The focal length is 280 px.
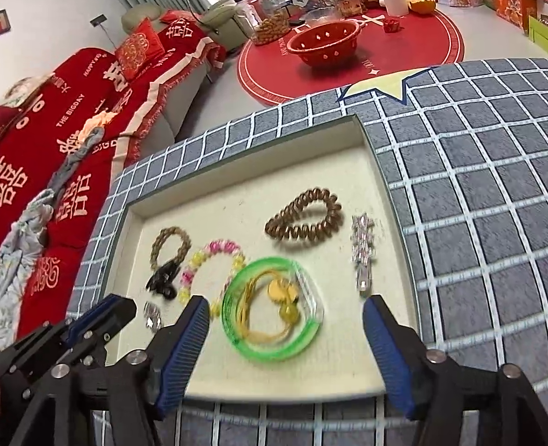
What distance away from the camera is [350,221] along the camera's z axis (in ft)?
0.694

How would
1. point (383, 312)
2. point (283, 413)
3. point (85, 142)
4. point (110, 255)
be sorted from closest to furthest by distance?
point (383, 312) → point (283, 413) → point (110, 255) → point (85, 142)

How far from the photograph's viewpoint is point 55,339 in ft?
0.481

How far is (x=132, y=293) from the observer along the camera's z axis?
284 millimetres

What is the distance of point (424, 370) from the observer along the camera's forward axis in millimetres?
66

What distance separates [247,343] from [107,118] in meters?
1.438

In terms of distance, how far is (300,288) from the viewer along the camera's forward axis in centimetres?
19.3

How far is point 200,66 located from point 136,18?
0.946 meters

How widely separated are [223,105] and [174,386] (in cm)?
182.8

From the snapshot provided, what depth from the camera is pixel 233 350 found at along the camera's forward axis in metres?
0.196

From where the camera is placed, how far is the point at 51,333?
0.484 feet

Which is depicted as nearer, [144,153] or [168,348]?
[168,348]

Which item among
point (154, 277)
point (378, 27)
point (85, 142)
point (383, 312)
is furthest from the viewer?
point (85, 142)

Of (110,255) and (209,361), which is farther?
(110,255)

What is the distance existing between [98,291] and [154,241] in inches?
5.34

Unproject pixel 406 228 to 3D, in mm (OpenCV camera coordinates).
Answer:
(96, 4, 189)

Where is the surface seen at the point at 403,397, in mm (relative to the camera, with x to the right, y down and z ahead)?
(37, 51, 64)

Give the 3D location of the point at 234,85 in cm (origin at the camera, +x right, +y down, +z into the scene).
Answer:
(-28.3, -96.1, 181.0)

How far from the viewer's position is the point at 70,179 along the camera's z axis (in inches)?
39.00

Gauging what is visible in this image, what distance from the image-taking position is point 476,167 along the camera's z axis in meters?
0.184

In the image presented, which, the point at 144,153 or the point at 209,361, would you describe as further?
the point at 144,153

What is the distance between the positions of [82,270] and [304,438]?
404 mm

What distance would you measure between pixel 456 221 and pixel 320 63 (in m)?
0.532
